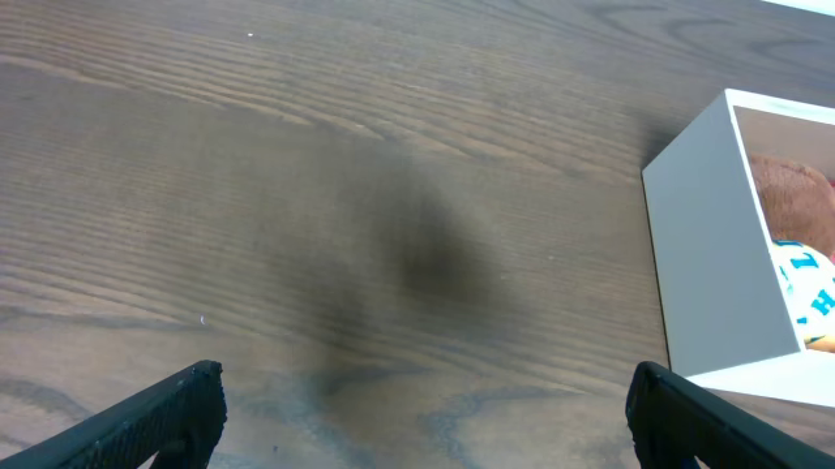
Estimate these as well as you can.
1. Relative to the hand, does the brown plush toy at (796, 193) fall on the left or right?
right
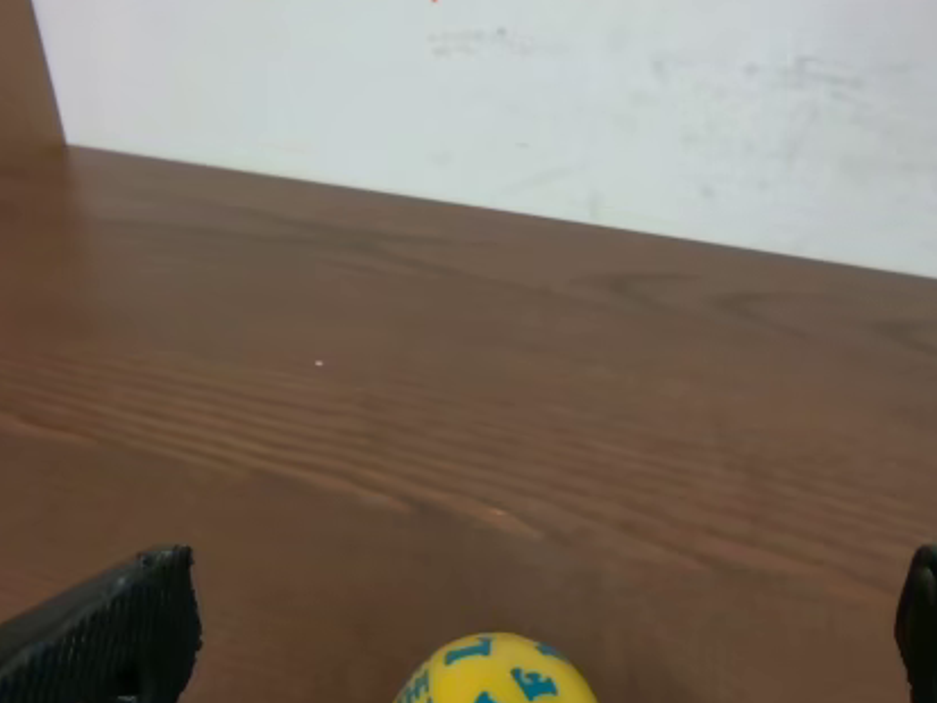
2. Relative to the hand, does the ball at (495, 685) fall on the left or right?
left
